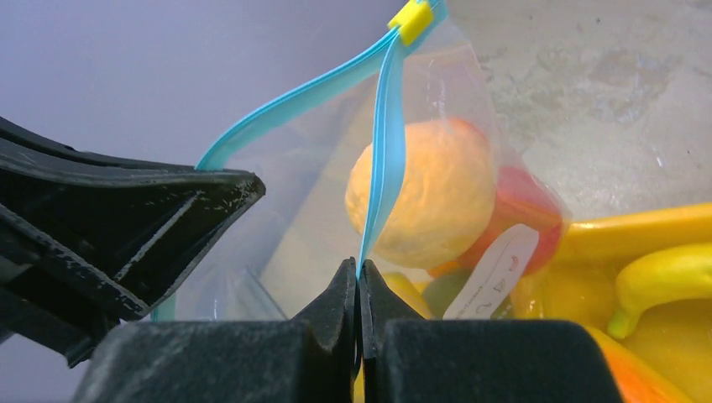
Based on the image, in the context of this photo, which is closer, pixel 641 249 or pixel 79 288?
pixel 79 288

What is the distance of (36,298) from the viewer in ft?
0.414

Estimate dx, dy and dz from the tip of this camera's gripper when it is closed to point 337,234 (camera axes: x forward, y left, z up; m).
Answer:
(0.400, 0.037, -0.016)

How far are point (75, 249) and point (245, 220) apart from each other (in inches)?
18.77

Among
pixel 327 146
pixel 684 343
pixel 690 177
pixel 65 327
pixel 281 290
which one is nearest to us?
pixel 65 327

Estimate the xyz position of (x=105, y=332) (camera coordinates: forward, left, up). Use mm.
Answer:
(142, 102, -50)

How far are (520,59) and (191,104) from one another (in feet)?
1.421

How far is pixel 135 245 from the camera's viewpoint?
6.19 inches

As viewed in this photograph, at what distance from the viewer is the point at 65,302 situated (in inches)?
5.26

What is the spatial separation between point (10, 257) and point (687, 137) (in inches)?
17.87

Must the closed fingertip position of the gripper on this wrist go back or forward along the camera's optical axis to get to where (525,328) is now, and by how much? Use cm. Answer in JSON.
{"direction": "back", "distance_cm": 11.4}

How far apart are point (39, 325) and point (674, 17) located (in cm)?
53.6

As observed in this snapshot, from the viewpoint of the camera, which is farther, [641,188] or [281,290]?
[281,290]

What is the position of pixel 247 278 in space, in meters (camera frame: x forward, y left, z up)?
(0.646, 0.205, -0.127)

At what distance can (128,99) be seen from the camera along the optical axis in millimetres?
445

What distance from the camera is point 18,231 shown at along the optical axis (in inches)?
4.75

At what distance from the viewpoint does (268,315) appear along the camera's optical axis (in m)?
0.575

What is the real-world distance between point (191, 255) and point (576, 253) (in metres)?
0.299

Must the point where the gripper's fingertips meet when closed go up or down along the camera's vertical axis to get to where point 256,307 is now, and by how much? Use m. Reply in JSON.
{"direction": "down", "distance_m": 0.141}

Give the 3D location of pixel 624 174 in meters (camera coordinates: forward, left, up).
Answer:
(0.338, -0.245, 0.030)

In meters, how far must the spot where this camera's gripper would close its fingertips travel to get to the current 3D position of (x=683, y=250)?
0.230

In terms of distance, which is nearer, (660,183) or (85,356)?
(85,356)

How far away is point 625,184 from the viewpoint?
33.4 cm

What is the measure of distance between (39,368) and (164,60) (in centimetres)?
44.5

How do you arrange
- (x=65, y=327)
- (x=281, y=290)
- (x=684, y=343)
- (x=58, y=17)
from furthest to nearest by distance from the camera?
(x=281, y=290) → (x=58, y=17) → (x=684, y=343) → (x=65, y=327)

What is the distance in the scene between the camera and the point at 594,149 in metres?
0.362

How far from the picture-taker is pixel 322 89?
0.150 m
